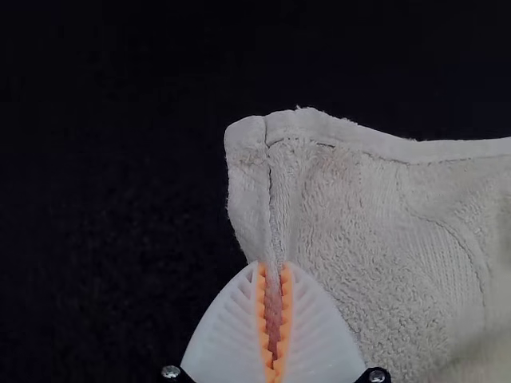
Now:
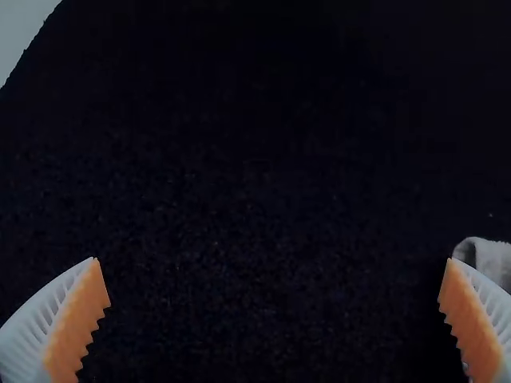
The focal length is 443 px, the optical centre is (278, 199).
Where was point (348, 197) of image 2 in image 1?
[85, 360]
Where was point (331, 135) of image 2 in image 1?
[50, 278]
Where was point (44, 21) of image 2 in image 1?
out of view
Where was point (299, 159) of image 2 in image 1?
[27, 331]
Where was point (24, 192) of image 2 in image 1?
out of view
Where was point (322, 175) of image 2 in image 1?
[52, 343]
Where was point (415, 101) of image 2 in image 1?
[154, 154]
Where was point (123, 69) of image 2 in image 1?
out of view
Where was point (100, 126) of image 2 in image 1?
out of view
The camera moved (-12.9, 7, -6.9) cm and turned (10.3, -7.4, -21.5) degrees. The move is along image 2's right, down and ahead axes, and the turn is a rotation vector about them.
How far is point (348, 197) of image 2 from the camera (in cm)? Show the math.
In image 1: (85, 360)
Lens distortion: too large to triangulate
Depth ≈ 23.4 cm
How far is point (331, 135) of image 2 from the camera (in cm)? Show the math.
In image 1: (50, 278)
Lens distortion: too large to triangulate
Depth ≈ 25.6 cm
